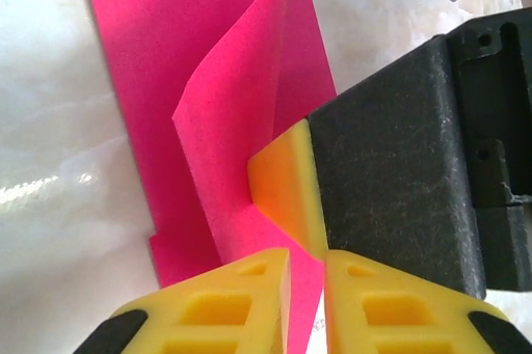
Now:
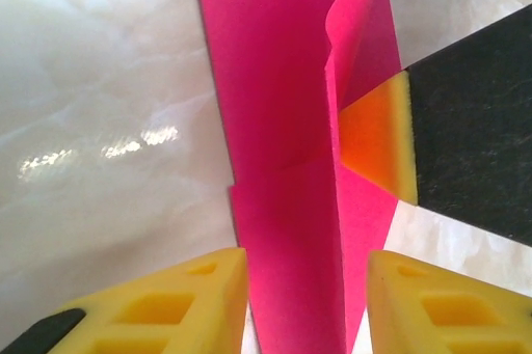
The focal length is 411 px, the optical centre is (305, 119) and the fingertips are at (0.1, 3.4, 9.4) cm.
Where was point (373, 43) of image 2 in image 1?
[295, 74]
